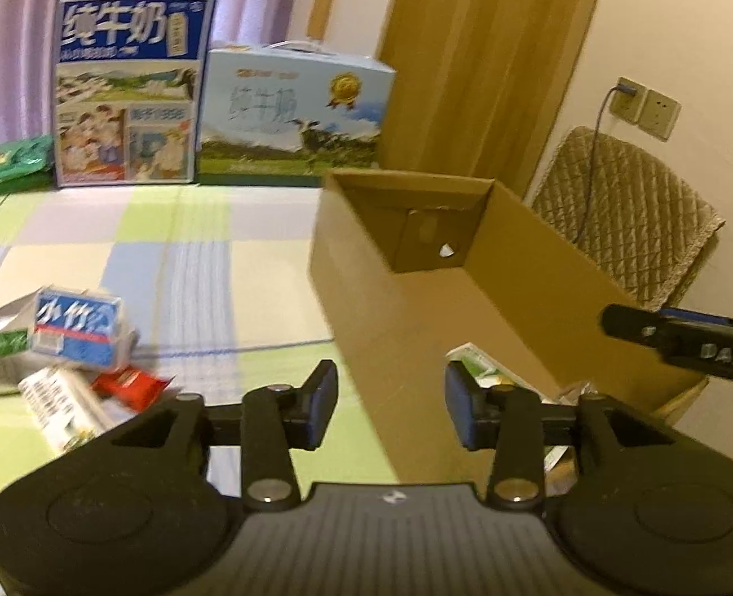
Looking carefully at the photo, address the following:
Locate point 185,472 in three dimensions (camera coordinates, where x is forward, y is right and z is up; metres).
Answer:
(0.064, -0.032, -0.031)

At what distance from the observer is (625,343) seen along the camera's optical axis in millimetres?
321

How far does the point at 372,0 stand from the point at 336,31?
187mm

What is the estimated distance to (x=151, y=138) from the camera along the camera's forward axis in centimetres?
49.8

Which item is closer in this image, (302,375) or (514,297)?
(302,375)

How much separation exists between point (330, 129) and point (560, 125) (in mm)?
634

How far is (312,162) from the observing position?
607mm

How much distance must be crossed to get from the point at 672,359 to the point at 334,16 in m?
1.006

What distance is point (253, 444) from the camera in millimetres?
77

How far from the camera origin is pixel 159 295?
15.31 inches

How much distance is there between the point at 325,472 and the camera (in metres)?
0.289

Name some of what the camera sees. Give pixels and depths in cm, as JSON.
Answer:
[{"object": "open cardboard box", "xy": [454, 302], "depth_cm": 48.8}, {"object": "white carton", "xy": [59, 409], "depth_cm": 23.7}, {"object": "red wrapper", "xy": [132, 386], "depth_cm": 28.0}]

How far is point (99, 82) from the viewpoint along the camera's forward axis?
41.4 centimetres

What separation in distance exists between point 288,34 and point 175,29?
3.143 ft

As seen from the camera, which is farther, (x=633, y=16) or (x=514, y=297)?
(x=633, y=16)

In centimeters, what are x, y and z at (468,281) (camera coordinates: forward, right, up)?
(52.3, 13.0, 2.1)

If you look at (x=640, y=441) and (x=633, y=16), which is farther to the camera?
(x=633, y=16)

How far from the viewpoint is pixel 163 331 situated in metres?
0.356
